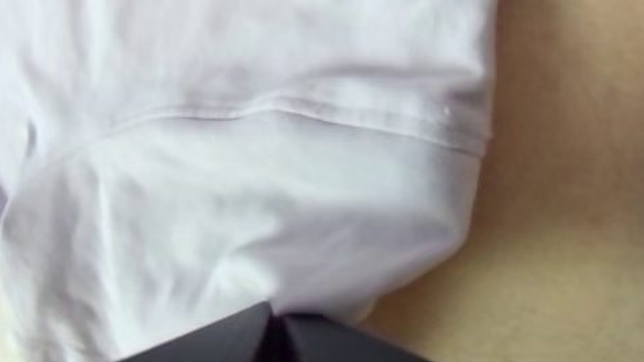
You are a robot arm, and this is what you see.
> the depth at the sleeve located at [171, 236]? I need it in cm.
roughly 14.6cm
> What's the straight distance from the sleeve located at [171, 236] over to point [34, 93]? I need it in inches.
roughly 4.0in
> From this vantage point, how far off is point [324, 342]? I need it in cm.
roughly 7.5cm
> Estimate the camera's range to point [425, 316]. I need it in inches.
roughly 5.0in
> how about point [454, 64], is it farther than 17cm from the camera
no
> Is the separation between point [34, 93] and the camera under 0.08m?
no
